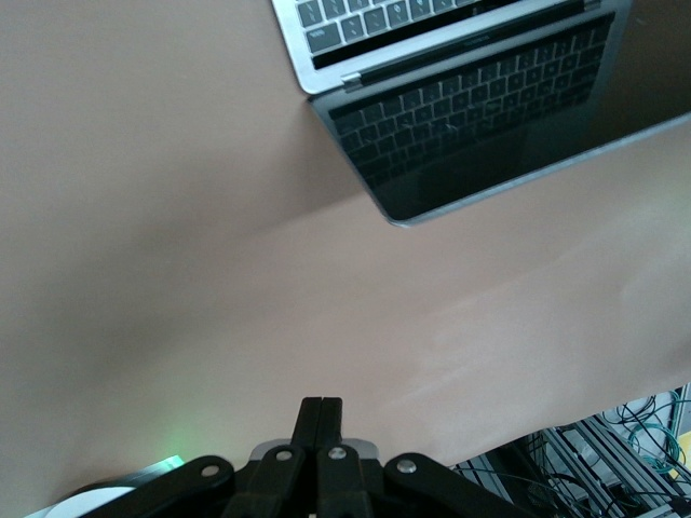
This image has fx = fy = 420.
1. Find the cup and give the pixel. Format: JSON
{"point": null}
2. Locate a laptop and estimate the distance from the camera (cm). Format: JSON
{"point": [463, 97], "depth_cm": 27.8}
